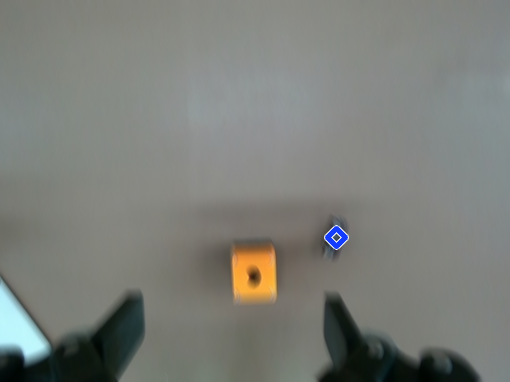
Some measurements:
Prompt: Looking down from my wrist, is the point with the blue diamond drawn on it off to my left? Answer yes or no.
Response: No.

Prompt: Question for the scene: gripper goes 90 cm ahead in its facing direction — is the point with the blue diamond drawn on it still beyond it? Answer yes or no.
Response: No.

